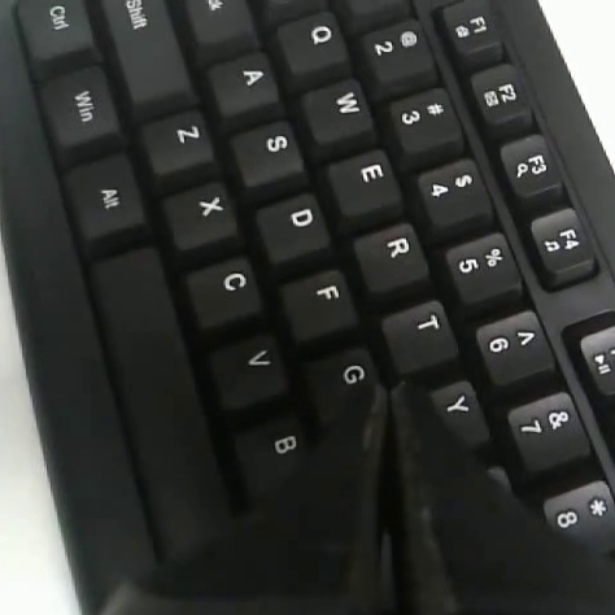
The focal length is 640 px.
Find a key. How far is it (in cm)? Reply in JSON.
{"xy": [152, 72], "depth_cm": 15.5}
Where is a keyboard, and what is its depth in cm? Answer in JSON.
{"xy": [273, 206], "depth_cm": 14.8}
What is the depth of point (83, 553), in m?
0.137
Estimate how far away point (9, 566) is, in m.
0.148
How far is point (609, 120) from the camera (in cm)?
17.5
